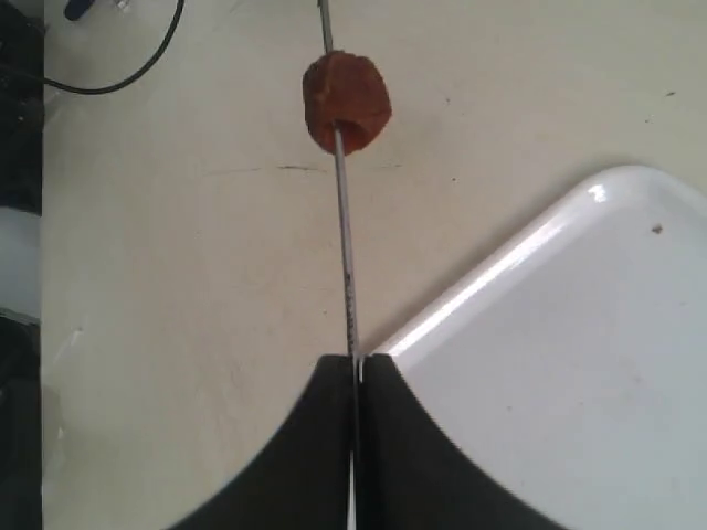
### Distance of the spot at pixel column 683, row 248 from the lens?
0.255 meters.

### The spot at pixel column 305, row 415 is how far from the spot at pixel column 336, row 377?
0.015 meters.

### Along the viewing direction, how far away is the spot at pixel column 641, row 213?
0.274 meters.

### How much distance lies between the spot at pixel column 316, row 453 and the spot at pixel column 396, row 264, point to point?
0.280 meters.

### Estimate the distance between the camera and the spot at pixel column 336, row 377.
0.103 meters.

